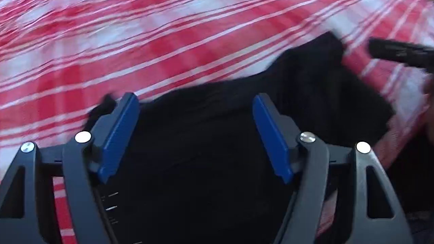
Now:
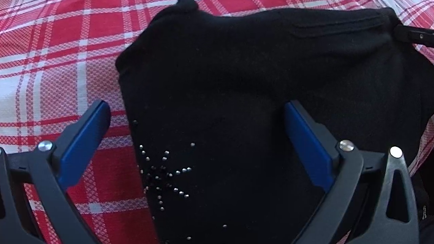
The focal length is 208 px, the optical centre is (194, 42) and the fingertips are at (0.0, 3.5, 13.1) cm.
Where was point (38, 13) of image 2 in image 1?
[23, 90]
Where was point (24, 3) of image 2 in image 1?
[11, 79]
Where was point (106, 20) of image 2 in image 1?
[73, 96]
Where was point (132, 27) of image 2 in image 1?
[92, 101]
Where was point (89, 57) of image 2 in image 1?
[66, 129]
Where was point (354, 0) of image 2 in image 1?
[298, 31]
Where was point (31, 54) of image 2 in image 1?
[26, 127]
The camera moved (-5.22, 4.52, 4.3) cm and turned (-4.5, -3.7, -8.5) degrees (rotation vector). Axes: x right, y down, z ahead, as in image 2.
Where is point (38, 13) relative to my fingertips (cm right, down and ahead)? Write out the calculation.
Match in image 1: (23, 90)
Lens distortion: too large to triangulate
Depth by eye ~ 17.5 cm
Right of the camera ~ -16.8 cm
Down from the camera ~ -3.1 cm
From the fingertips = (right, down, depth) - fingertips = (-16.8, -3.1, 17.5) - (0.0, 3.5, 13.1) = (-16.8, -6.6, 4.4) cm
Is that point where the fingertips would close? no
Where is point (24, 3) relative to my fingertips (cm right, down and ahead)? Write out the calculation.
Match in image 1: (11, 79)
Lens distortion: too large to triangulate
Depth by eye ~ 18.9 cm
Right of the camera ~ -21.0 cm
Down from the camera ~ -4.8 cm
From the fingertips = (right, down, depth) - fingertips = (-21.0, -4.8, 18.9) - (0.0, 3.5, 13.1) = (-21.0, -8.3, 5.8) cm
Is that point where the fingertips would close? no
